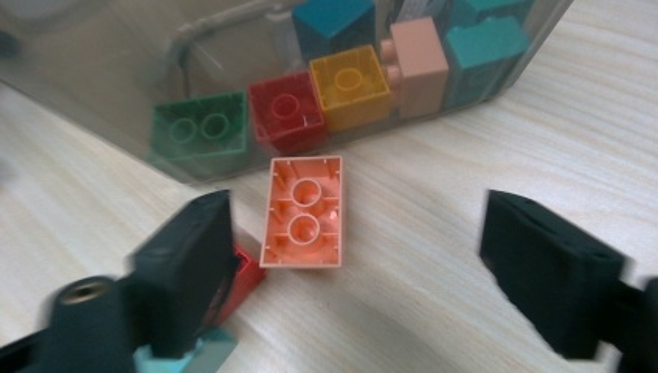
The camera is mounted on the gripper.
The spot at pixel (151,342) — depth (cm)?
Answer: 6.2
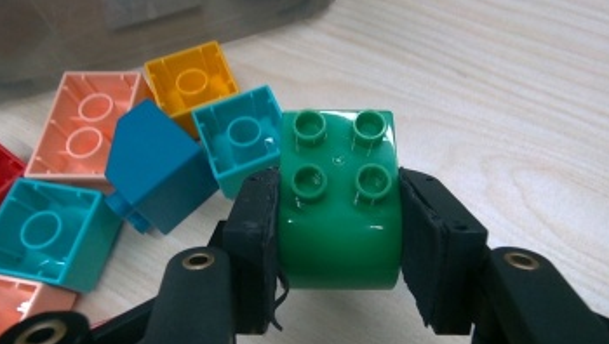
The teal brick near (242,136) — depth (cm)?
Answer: 14.7
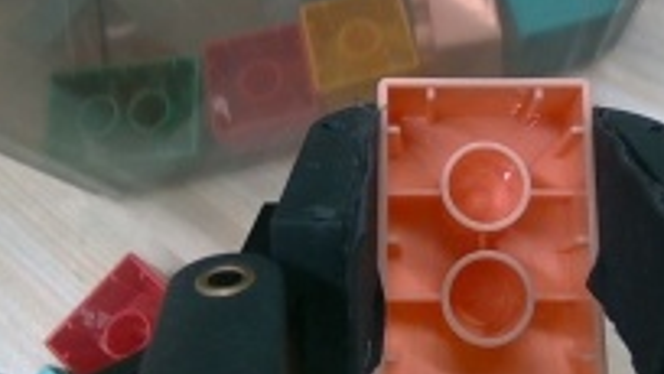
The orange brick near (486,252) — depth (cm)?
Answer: 9.6
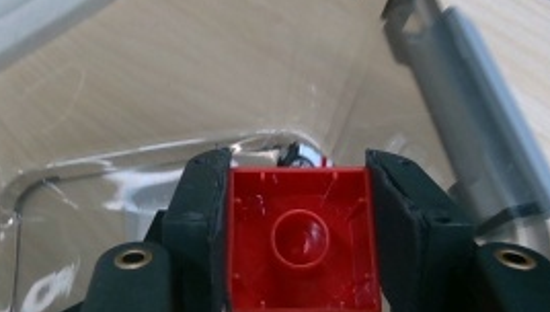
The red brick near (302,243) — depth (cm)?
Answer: 9.3
